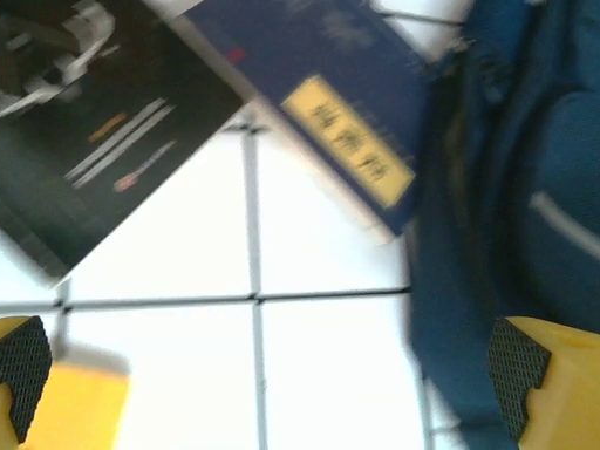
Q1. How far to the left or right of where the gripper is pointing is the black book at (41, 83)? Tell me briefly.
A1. 4.6 inches to the left or so.

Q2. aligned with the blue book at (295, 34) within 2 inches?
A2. Yep

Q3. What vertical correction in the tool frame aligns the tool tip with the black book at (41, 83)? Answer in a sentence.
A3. The black book at (41, 83) is 0.3 inches up.

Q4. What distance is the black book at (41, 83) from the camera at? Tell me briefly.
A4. 9.4 inches or so.

